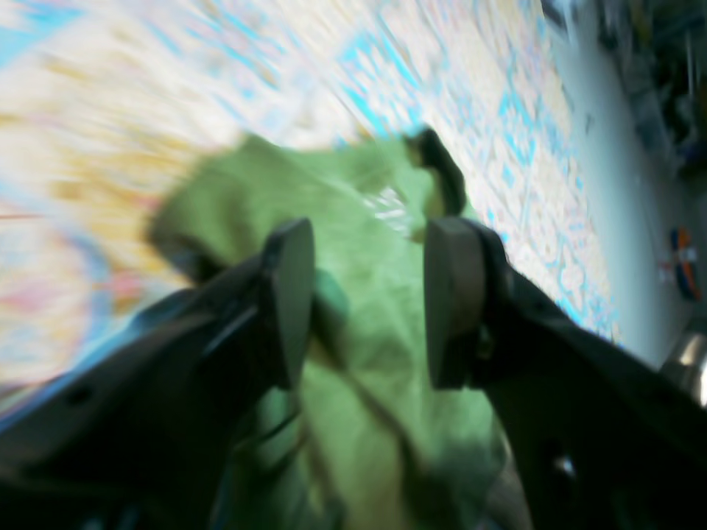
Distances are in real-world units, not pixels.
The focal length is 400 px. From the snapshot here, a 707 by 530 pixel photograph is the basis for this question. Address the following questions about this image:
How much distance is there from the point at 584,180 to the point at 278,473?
0.61 meters

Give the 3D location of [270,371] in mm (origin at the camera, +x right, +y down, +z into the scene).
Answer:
(-20, 26, 97)

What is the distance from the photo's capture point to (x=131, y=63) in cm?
18.9

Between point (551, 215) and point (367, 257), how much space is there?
1.171ft

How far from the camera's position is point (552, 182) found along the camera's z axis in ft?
1.66

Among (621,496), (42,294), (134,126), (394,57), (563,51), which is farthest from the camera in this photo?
(563,51)

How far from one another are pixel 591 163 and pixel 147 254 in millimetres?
685

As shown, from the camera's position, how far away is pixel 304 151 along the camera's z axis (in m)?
0.23

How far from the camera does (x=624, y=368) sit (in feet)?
0.20

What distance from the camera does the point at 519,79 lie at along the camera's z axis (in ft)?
1.63

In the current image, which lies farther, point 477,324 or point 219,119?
point 219,119

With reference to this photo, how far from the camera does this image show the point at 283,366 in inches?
3.80

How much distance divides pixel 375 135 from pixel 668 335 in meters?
0.82

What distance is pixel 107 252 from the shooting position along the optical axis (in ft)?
0.55

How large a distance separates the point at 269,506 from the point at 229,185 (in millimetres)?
146

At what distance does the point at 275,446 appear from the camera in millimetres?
180

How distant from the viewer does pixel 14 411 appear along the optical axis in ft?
0.46

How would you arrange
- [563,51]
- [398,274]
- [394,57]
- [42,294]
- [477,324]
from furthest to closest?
[563,51] > [394,57] > [398,274] > [42,294] > [477,324]

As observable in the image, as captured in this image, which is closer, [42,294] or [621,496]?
[621,496]

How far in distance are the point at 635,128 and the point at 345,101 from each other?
0.95 meters

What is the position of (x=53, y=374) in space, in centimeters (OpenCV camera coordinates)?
(-10.6, 3.9, 14.9)

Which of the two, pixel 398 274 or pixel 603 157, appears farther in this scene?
pixel 603 157

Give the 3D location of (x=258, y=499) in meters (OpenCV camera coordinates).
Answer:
(-0.040, 0.101, 0.173)
